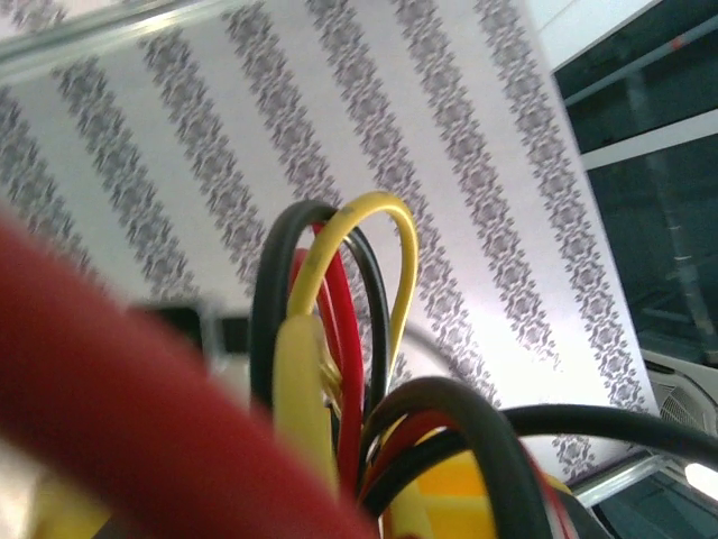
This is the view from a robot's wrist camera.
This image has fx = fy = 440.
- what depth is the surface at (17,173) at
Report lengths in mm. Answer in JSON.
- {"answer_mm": 659}
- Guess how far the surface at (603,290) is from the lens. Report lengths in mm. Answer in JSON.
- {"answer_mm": 806}
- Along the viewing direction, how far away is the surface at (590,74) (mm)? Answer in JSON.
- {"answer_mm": 2251}
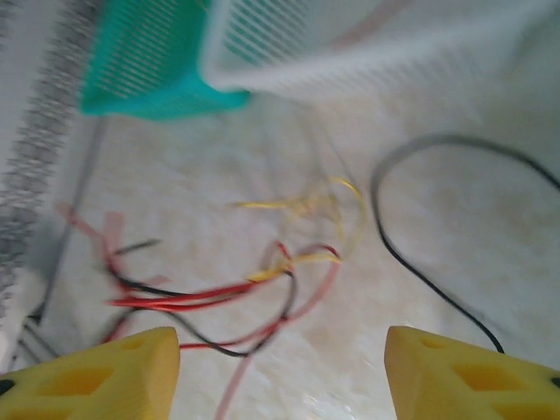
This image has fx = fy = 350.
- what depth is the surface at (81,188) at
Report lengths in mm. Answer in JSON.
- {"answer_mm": 645}
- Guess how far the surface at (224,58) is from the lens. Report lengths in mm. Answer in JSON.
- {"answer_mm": 310}
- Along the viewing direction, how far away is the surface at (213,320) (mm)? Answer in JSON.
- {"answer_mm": 368}
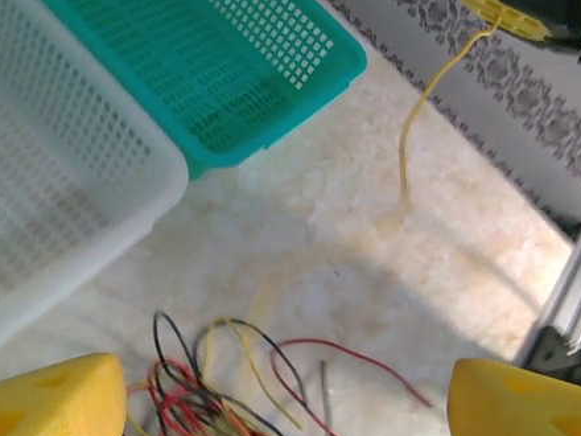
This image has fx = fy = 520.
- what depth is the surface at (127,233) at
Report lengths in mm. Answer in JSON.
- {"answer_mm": 377}
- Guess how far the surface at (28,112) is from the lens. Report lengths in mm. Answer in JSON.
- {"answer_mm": 490}
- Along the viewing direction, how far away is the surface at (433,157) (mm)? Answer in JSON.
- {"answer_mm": 702}
